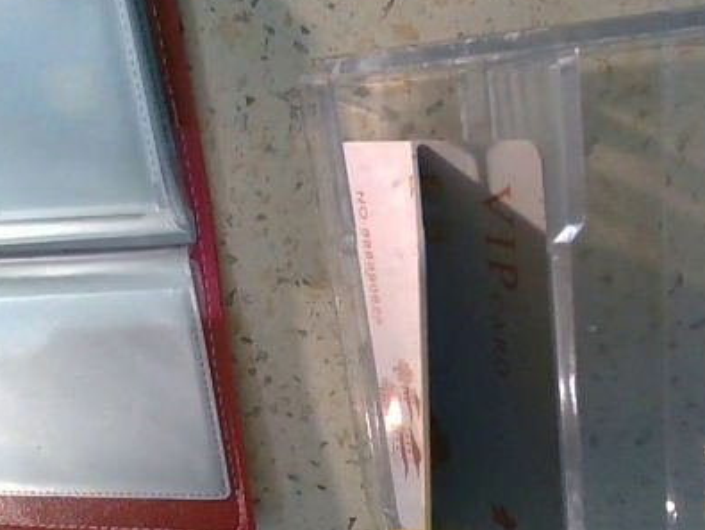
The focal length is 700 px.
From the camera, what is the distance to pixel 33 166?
153 mm

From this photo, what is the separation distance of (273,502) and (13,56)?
0.115 metres

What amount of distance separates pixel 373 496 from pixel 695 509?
0.074 metres

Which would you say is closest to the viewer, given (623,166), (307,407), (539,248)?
(539,248)

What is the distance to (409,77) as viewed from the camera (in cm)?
13.8

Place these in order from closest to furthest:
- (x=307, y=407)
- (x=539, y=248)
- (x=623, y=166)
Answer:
(x=539, y=248) < (x=623, y=166) < (x=307, y=407)

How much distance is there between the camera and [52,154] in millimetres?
151

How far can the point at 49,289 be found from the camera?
0.163 meters

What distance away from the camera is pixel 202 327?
0.157m

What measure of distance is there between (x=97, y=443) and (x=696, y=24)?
0.520 feet

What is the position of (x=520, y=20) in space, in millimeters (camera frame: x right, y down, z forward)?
(31, -45, 130)

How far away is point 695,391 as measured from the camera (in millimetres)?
139

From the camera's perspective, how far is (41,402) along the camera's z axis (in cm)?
17.2

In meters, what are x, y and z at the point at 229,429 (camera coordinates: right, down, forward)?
(-0.029, 0.039, 0.165)

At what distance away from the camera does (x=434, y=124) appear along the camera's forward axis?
0.139 m

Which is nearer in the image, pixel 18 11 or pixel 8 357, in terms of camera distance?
pixel 18 11

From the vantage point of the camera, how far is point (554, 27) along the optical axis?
0.423 ft

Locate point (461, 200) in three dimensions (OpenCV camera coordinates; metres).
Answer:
(0.014, -0.008, 0.089)

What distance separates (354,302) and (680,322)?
0.069m

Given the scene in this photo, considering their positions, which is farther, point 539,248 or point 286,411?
point 286,411

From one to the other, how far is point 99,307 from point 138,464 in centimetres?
4.0

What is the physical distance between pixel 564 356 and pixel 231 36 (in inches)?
3.72

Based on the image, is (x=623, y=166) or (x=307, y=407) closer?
(x=623, y=166)
